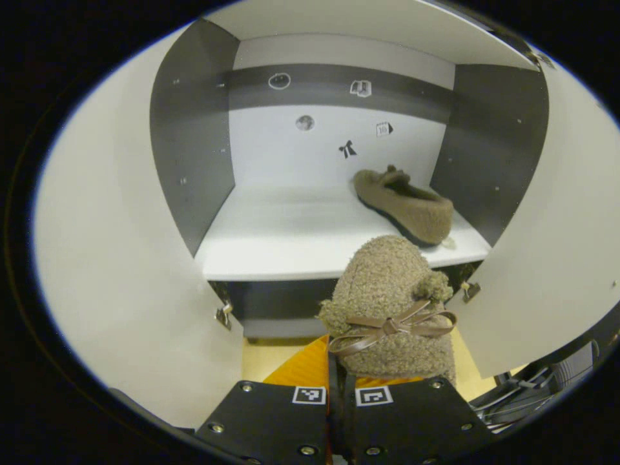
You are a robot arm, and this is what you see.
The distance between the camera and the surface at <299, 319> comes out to 486 mm.
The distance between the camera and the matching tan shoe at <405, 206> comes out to 298 mm.
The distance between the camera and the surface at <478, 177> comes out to 311 mm.
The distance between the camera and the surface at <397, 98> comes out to 329 mm.
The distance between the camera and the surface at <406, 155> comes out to 424 mm.
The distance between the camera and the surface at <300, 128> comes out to 391 mm.
